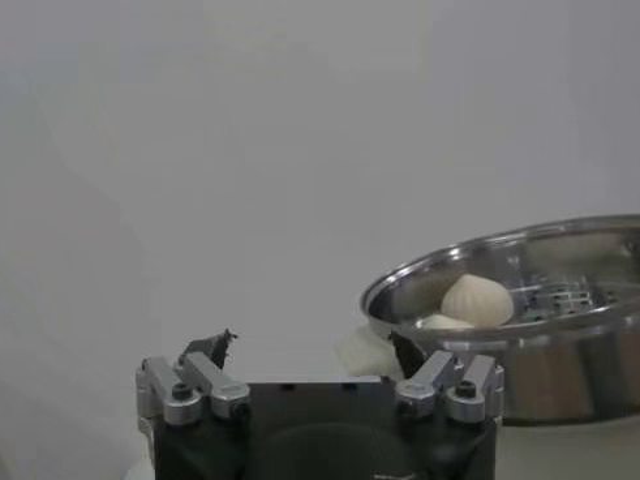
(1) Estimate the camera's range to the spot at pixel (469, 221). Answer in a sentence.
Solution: The spot at pixel (469, 221) appears at a camera distance of 71.7 centimetres.
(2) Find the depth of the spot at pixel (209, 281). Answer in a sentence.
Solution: As far as I can tell, the spot at pixel (209, 281) is 67.7 centimetres from the camera.
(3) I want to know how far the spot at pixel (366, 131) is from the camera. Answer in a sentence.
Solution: From where the picture was taken, the spot at pixel (366, 131) is about 67.7 centimetres away.
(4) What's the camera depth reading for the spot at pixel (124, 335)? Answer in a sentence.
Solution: The spot at pixel (124, 335) is at a depth of 67.2 centimetres.
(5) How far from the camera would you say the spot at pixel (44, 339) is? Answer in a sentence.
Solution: The depth at the spot at pixel (44, 339) is 65.5 centimetres.
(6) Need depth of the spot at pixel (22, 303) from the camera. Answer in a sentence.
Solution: Relative to the camera, the spot at pixel (22, 303) sits at a depth of 64.2 centimetres.
